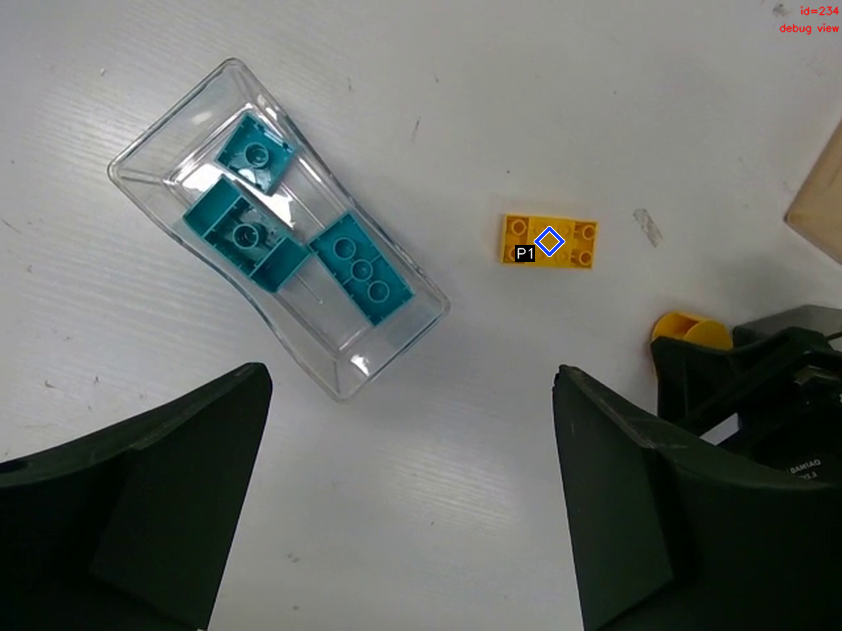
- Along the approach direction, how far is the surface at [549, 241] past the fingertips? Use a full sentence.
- The surface at [549, 241] lies ahead of the gripper tips, along the gripper axis, by 16.4 cm.
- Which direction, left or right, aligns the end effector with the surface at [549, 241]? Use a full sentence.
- Aligning the TCP with the surface at [549, 241] requires a shift to the right.
